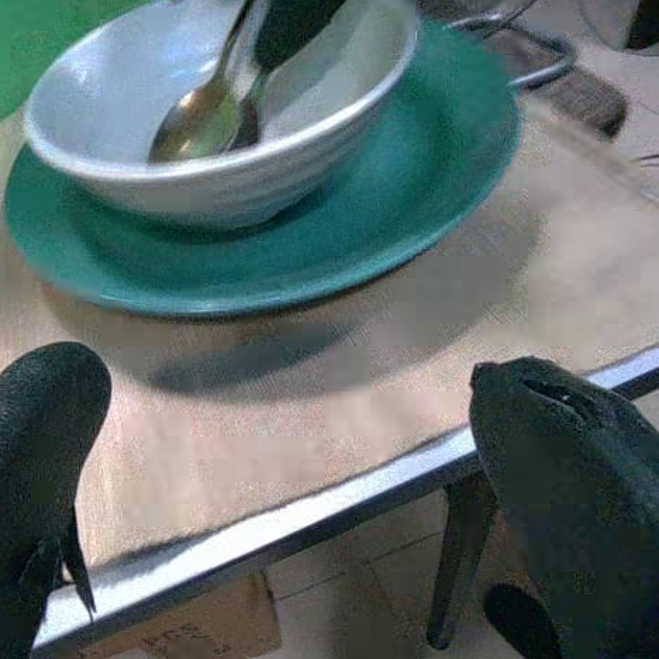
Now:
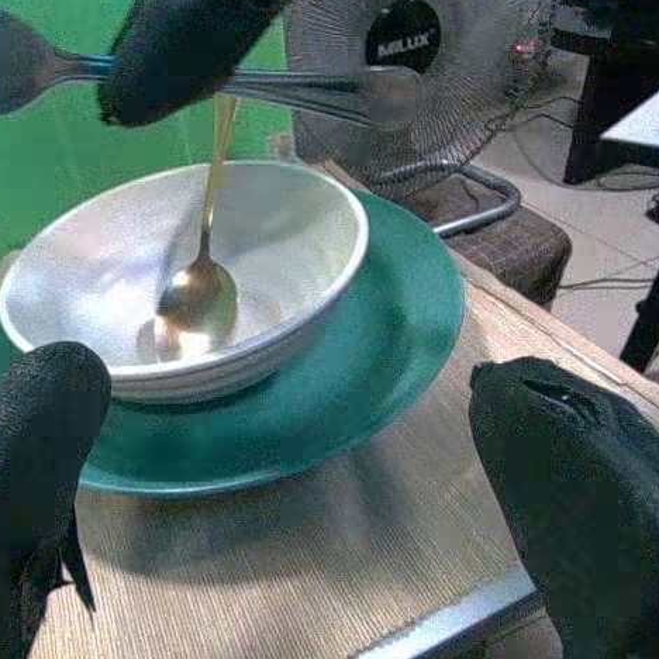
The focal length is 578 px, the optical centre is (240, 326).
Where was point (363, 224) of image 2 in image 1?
[410, 33]
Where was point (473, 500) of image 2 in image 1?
[514, 324]
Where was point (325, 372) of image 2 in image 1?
[363, 204]
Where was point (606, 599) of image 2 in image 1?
on the gripper
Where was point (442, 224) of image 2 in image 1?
hidden
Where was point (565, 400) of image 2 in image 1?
on the gripper
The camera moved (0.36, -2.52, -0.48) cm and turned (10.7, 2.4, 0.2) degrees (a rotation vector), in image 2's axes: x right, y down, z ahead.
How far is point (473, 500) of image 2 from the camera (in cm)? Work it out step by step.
In image 1: (514, 324)
Lens distortion: small
Without the rotation = (514, 324) rotated by (-10.7, -2.4, -0.2) degrees = (489, 431)
Shift in y = 431 - 500 = -69 px
Pixels from centre = 431 - 326 = 105 px
Depth = (focal length * move down - pixels from centre * move ahead) / shift = (578 * (-2.52) - 105 * (-0.48)) / (-69) = (-1456.56 - (-50.4)) / (-69) = -1406.16 / (-69) = 20.4 cm
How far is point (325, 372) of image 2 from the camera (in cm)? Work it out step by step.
In image 1: (363, 204)
Lens distortion: small
Without the rotation = (363, 204) rotated by (-10.7, -2.4, -0.2) degrees = (335, 314)
Shift in y = 314 - 372 = -58 px
Pixels from centre = 314 - 326 = -12 px
Depth = (focal length * move down - pixels from centre * move ahead) / shift = (578 * (-2.52) - (-12) * (-0.48)) / (-58) = (-1456.56 - 5.76) / (-58) = -1462.32 / (-58) = 25.2 cm
